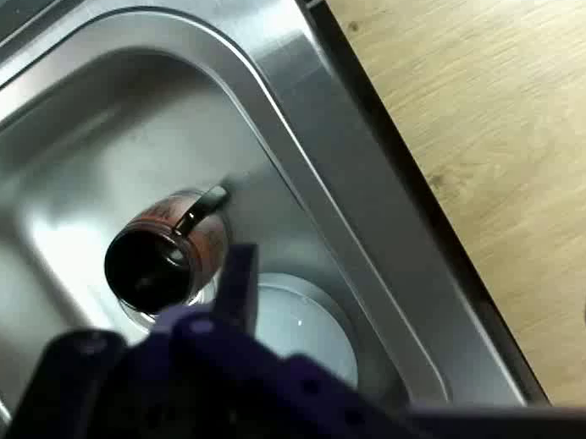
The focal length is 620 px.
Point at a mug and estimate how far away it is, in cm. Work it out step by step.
Location: (168, 249)
Edge pixels: (117, 296), (215, 213)
Size in pixels = sqrt((215 - 117)**2 + (296 - 213)**2) = 128 px
True size ~ 12.0 cm
Depth = focal length * true size / size in pixels = 620 * 12.0 / 128 = 58.1 cm
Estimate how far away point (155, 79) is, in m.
0.587
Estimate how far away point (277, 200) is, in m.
0.617
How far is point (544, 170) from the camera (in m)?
0.420
